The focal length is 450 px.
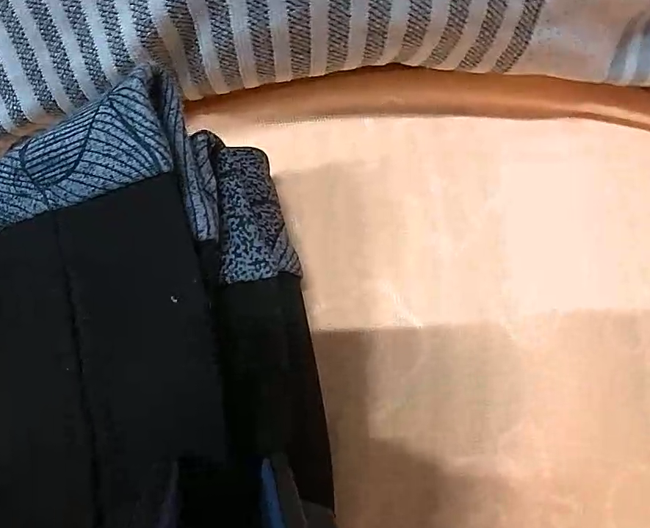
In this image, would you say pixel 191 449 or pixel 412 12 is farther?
pixel 412 12

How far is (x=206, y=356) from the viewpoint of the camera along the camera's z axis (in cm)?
12.4

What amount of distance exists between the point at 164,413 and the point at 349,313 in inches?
3.24

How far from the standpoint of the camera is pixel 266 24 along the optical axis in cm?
16.5

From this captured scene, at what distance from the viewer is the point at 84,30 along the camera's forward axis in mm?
151

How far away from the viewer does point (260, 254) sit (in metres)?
0.145

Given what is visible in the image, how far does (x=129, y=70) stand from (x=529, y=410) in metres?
0.212

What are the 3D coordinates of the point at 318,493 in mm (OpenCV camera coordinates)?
(0, 69, 126)

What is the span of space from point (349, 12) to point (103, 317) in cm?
14.8

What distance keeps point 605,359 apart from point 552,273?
0.041 meters

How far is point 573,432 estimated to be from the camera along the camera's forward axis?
0.150 m

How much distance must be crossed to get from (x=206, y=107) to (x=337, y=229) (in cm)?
9.5

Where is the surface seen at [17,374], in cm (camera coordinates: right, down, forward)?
(-10.9, 3.7, 13.2)

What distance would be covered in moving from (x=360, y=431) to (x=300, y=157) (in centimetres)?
11.8

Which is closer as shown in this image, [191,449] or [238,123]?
[191,449]

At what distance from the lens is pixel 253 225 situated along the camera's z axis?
14.8 centimetres

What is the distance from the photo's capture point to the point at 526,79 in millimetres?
204

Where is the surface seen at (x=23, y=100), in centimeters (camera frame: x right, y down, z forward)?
(-13.5, -8.7, 17.2)

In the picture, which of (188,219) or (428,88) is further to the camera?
(428,88)

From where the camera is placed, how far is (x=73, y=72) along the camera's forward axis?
6.58 inches

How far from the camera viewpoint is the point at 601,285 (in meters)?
0.171
